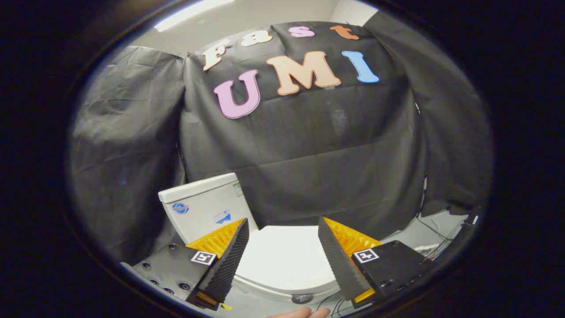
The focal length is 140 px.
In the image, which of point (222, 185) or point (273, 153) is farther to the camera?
point (273, 153)

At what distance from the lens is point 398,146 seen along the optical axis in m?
0.642

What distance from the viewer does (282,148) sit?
72.3 centimetres

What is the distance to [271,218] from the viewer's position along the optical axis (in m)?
0.763

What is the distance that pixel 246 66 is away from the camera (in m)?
0.638

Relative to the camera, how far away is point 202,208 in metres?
0.408

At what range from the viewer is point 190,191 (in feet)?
1.273

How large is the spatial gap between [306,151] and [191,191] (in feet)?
1.795

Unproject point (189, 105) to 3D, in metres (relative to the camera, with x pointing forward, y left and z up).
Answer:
(0.739, 0.656, 0.458)

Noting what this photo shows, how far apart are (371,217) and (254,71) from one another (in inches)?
45.45

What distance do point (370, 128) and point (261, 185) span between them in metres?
0.675

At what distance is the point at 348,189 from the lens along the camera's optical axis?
2.297ft

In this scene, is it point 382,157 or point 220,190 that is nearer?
point 220,190

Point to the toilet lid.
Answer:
(287, 260)

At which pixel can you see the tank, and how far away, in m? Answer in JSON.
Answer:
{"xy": [203, 208], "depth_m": 0.411}

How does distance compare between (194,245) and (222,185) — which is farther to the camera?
(222,185)

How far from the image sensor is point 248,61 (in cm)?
62.6

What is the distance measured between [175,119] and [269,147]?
66.8 cm

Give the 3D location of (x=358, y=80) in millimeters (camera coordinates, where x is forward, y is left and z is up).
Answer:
(585, -392, 525)
